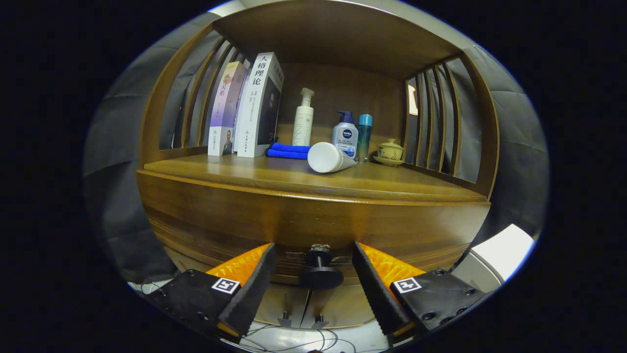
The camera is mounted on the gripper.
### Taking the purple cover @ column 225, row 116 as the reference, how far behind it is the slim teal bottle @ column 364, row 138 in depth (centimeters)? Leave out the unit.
12.8

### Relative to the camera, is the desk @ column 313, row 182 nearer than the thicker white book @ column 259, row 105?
yes

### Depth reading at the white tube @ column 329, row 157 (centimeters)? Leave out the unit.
18.0

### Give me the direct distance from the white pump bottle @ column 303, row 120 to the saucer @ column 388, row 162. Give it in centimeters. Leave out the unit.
24.6

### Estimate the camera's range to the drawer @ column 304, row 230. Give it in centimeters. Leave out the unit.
13.6

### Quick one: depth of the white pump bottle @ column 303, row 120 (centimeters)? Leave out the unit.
34.3

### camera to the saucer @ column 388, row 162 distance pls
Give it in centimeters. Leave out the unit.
39.3

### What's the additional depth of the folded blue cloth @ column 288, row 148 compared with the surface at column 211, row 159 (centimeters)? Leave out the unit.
9.4

